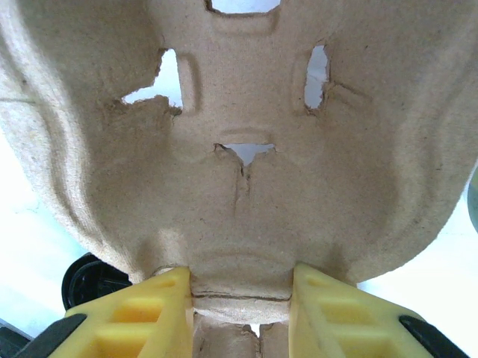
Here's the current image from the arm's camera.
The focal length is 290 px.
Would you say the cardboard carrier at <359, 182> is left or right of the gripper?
right
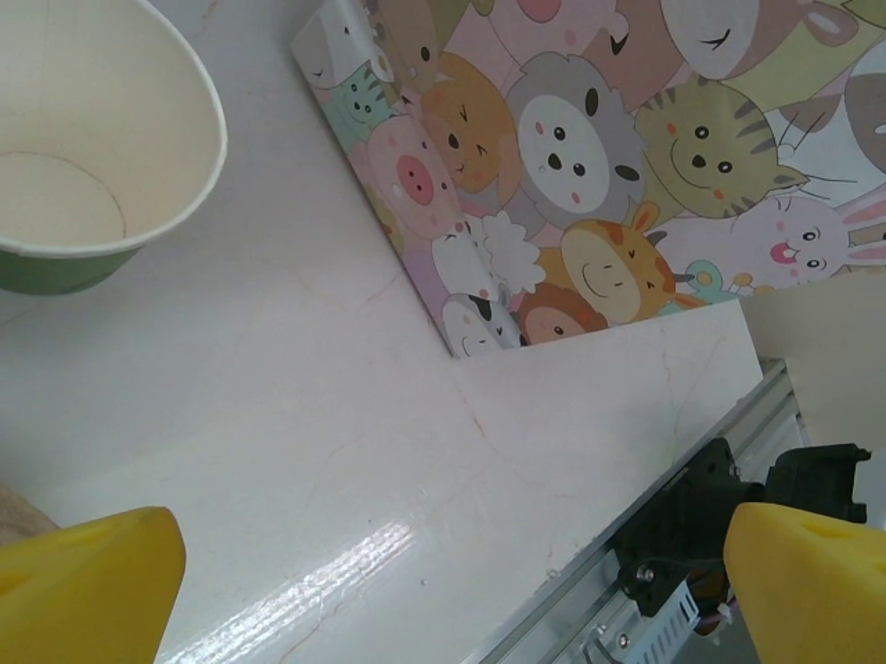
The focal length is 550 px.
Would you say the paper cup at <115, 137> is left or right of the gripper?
left
